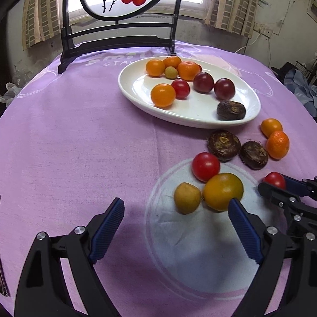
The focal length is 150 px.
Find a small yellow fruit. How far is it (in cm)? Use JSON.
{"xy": [187, 198], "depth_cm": 13.0}
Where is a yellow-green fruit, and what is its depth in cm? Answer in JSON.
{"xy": [223, 191], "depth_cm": 12.6}
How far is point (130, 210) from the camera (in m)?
0.14
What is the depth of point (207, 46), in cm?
85.5
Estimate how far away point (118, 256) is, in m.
0.11
